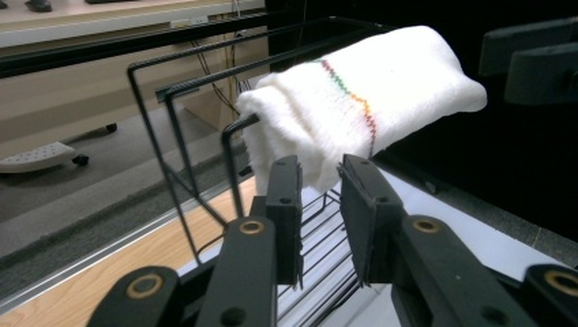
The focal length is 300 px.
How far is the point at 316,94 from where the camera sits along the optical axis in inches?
5.60

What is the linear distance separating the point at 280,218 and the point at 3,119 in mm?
1344

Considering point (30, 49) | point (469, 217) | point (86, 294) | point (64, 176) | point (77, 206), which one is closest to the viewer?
point (86, 294)

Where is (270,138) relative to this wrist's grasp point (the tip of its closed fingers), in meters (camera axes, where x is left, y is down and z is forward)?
(0.018, -0.019, 0.026)

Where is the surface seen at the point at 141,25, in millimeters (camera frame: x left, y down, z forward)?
(563, -526, 1114)

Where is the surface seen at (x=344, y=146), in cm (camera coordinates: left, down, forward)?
(-2.6, -0.8, 13.9)

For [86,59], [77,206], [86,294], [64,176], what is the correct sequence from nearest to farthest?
[86,294]
[86,59]
[77,206]
[64,176]

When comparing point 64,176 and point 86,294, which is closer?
point 86,294

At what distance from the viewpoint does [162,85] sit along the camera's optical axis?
131.1cm

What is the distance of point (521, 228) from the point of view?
1.183 metres

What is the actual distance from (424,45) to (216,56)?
1381 millimetres

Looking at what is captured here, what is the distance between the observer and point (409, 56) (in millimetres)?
171

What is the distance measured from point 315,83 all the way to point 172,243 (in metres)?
0.358

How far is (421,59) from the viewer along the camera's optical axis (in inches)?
6.82

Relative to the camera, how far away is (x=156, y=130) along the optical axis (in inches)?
71.16

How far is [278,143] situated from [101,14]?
1233 mm

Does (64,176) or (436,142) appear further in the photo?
(64,176)

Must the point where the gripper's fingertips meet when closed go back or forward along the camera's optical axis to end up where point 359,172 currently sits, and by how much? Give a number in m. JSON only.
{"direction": "back", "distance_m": 0.025}

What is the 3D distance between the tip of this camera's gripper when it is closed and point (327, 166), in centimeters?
2.6

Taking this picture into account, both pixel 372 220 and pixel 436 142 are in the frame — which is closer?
pixel 372 220

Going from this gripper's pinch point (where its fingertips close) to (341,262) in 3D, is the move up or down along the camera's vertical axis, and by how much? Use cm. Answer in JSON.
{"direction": "down", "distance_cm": 11.6}

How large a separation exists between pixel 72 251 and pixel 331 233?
1163 millimetres

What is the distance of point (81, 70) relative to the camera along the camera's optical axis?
3.542 ft

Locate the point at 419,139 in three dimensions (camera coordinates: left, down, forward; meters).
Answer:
(-0.570, -0.106, 1.298)

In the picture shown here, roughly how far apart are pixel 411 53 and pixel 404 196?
332 millimetres

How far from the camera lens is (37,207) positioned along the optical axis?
1294 millimetres

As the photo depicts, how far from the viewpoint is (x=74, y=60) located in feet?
2.518
